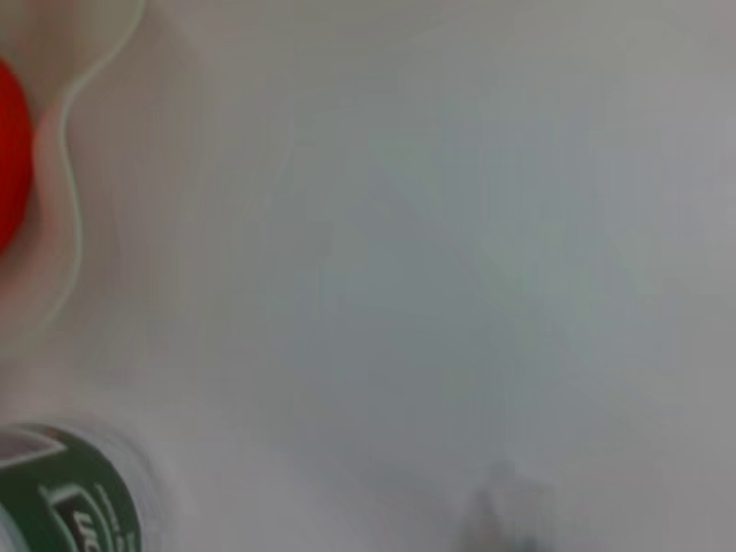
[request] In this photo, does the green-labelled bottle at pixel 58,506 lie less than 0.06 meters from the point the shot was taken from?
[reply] no
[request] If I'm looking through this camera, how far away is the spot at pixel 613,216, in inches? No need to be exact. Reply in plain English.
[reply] The z-distance from the camera to the spot at pixel 613,216 is 8 inches.
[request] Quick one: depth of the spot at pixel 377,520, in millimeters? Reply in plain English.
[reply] Measured from the camera, the spot at pixel 377,520 is 194 millimeters away.
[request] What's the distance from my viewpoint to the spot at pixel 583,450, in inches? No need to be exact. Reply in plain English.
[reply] The distance between the lens and the spot at pixel 583,450 is 8 inches.
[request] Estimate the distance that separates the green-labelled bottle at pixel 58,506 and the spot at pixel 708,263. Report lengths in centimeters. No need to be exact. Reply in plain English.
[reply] Between the green-labelled bottle at pixel 58,506 and the spot at pixel 708,263, the distance is 18 centimeters.
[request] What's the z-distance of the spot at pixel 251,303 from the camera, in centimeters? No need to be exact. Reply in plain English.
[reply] The camera sees the spot at pixel 251,303 at a depth of 20 centimeters.
